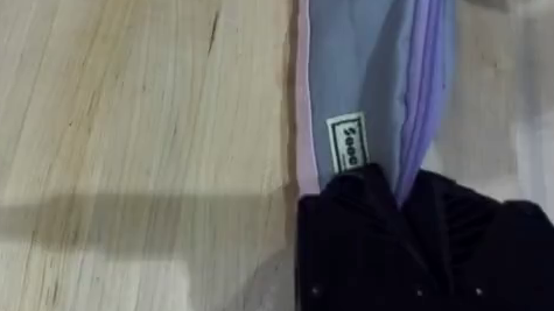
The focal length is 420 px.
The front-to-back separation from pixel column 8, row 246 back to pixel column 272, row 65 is 5.3 cm.
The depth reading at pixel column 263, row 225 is 25.5 cm.
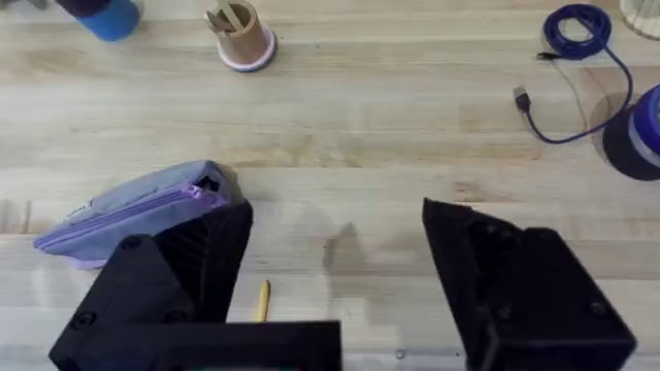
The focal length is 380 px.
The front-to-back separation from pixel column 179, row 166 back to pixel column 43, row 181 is 7.8 cm.
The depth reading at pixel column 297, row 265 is 47.1 cm.
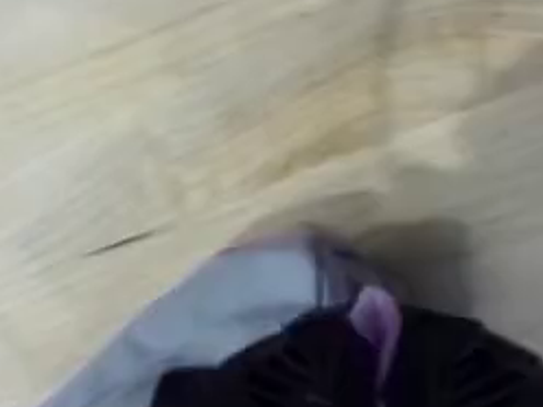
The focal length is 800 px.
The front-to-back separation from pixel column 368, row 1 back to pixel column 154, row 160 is 4.2 cm.
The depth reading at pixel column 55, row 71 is 31.1 cm.
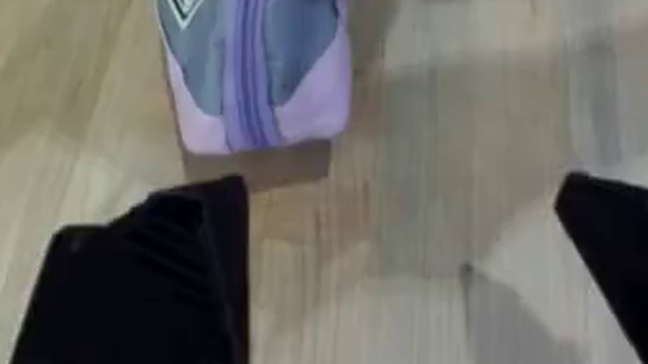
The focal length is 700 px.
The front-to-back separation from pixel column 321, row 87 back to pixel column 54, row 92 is 7.1 cm.
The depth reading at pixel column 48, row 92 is 33.2 cm.
